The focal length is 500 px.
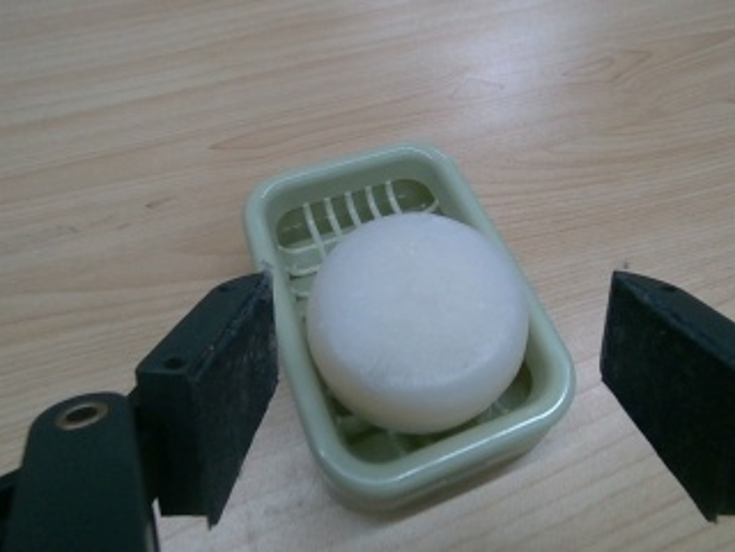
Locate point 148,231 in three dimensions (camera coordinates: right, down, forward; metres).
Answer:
(-0.093, -0.019, 0.215)

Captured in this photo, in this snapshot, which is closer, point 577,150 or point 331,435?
point 331,435

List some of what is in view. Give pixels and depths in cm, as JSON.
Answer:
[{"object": "soap dish", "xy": [545, 396], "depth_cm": 14.6}]

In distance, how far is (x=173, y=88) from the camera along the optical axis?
0.261 m

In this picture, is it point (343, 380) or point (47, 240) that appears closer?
point (343, 380)

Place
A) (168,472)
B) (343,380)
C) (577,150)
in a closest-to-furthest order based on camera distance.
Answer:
(168,472) < (343,380) < (577,150)

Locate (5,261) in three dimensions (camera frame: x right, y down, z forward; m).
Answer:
(-0.147, -0.006, 0.207)

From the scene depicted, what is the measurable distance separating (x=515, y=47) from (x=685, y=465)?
0.266m

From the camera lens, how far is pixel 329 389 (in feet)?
0.497

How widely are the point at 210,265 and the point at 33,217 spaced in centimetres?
8.3

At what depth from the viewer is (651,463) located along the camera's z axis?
0.545 ft

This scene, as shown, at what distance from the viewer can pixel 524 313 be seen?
14.2cm

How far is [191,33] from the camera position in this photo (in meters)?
0.285

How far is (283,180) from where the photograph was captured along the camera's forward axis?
0.190 m

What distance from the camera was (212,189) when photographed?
227 mm

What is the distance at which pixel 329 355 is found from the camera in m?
0.137

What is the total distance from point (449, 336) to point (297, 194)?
91 millimetres

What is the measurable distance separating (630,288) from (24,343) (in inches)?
8.00
